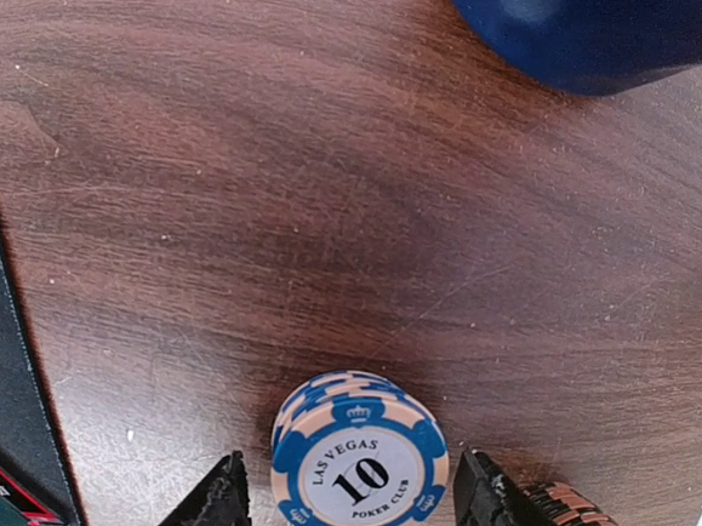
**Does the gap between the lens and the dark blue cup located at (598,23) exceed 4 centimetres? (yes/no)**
Yes

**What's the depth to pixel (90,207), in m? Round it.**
The camera is 0.10 metres from pixel (90,207).

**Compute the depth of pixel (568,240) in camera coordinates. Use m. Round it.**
Around 0.11 metres.

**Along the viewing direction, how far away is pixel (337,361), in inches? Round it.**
Close to 4 inches.

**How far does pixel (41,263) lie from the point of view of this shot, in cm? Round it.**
Depth: 9 centimetres.

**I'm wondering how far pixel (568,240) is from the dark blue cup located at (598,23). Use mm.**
Around 63 millimetres.

